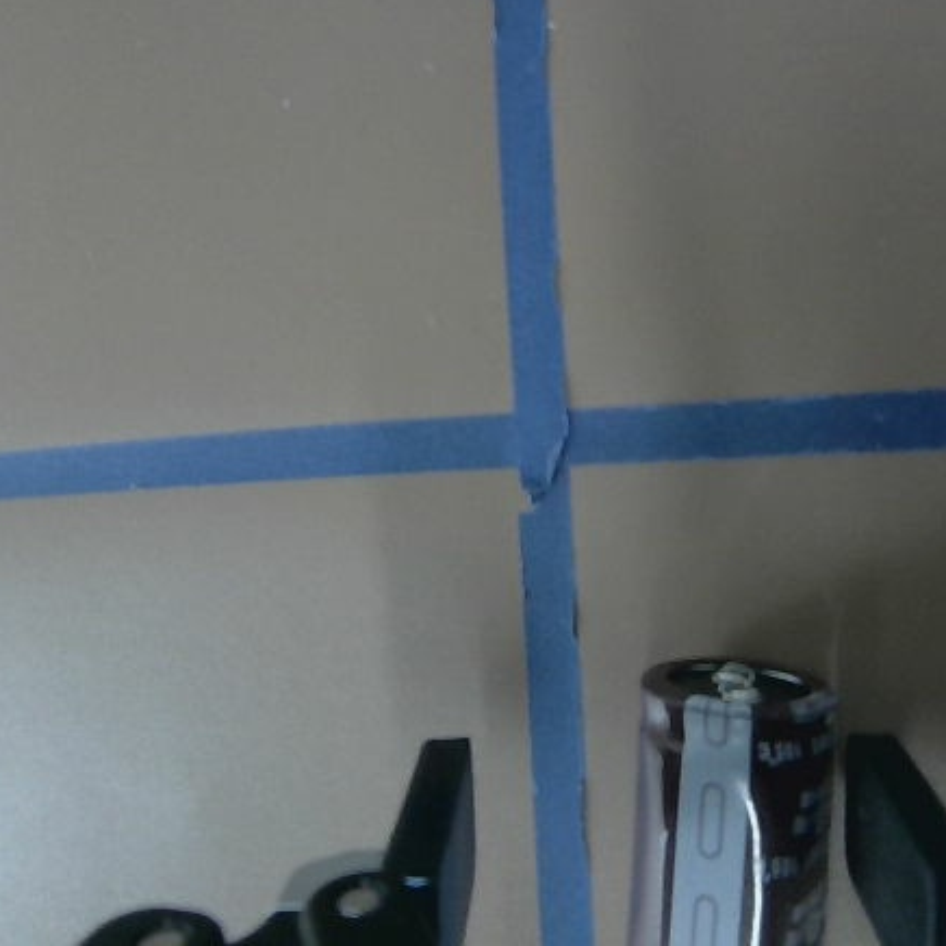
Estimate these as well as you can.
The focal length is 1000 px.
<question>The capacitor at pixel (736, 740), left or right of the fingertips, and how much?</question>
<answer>10mm right.</answer>
